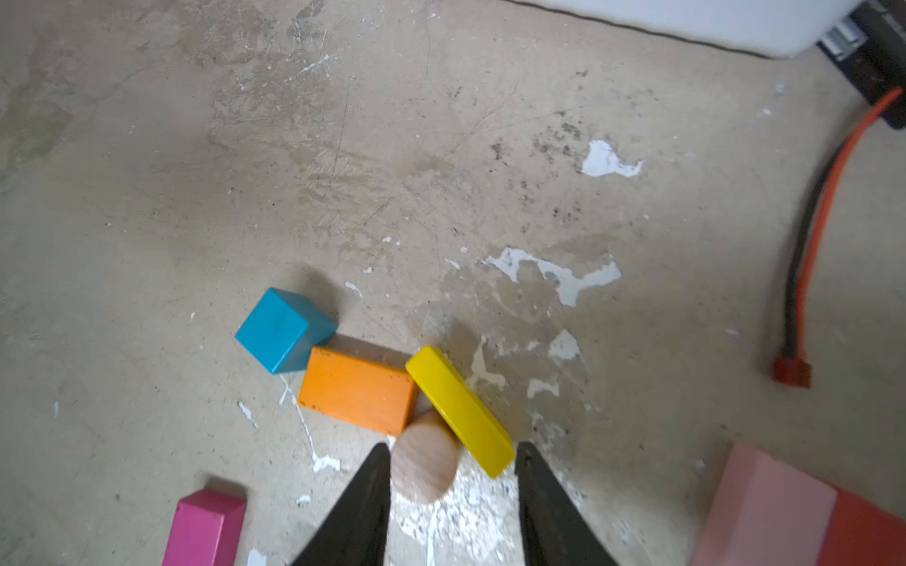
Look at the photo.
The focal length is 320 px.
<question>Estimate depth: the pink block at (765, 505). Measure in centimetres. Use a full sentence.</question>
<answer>The pink block at (765, 505) appears at a camera distance of 12.6 centimetres.</answer>
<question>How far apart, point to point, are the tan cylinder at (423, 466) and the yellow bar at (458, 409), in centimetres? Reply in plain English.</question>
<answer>Straight-line distance, the tan cylinder at (423, 466) to the yellow bar at (458, 409): 2.6 centimetres.</answer>
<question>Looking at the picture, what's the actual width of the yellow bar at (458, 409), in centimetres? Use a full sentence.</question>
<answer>For the yellow bar at (458, 409), the width is 1.7 centimetres.</answer>
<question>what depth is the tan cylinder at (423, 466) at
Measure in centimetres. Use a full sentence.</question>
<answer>The tan cylinder at (423, 466) appears at a camera distance of 13.6 centimetres.</answer>
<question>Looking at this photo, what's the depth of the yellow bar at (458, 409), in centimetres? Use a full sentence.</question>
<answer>The camera is separated from the yellow bar at (458, 409) by 13.9 centimetres.</answer>
